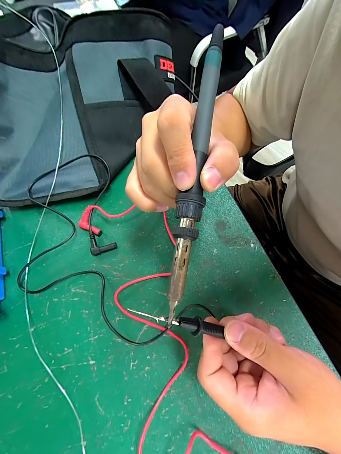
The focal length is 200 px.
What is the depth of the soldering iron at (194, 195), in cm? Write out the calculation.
Edges: (206, 54), (174, 318)
True span across the view ≈ 20.3 cm
Span in the image = √((206 − 174)² + (318 − 54)²) = 266 px
Distance from the camera = focal length × true span ÷ span in the image = 200 × 20.3 ÷ 266 = 15.3 cm
